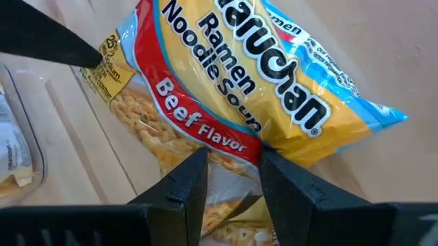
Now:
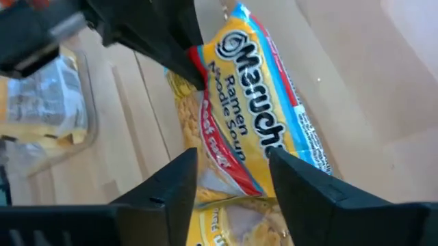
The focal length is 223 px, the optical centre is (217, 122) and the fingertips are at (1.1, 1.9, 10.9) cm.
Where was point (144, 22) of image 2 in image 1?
out of view
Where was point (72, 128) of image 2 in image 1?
[9, 171]
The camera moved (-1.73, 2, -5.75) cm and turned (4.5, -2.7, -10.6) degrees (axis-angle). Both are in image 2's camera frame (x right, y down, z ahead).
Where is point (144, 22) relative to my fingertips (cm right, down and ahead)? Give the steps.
In image 1: out of view, so can't triangulate
Depth by eye: about 13.0 cm
Right of the camera = (x - centre x) * depth / focal length = (144 - 217) * 13.0 / 223 = -4.3 cm
Down from the camera = (y - centre y) * depth / focal length = (22 - 122) * 13.0 / 223 = -5.8 cm
Offset = (right, down, depth) - fingertips = (-4.3, -5.8, 13.0) - (1.1, 1.9, 10.9) = (-5.4, -7.7, 2.1) cm
Between the fingers? no
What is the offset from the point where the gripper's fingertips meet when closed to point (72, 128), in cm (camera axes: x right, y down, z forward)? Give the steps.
In image 1: (9, 171)
Lens distortion: small
Without the rotation = (9, 171) rotated by (-4.5, 2.7, 10.6) degrees = (18, 150)
Parallax in x = 18 - 72 = -54 px
Pixels from centre = 18 - 217 = -199 px
Depth = (focal length * move right - pixels from centre * move ahead) / parallax = (223 * (-1.73) - (-199) * (-5.75)) / (-54) = (-385.79 - 1144.25) / (-54) = -1530.04 / (-54) = 28.3 cm
Right of the camera = (x - centre x) * depth / focal length = (72 - 217) * 28.3 / 223 = -18.4 cm
Down from the camera = (y - centre y) * depth / focal length = (128 - 122) * 28.3 / 223 = 0.8 cm
Offset = (right, down, depth) - fingertips = (-18.4, 0.8, 28.3) - (1.1, 1.9, 10.9) = (-19.5, -1.1, 17.4) cm
Between the fingers? no
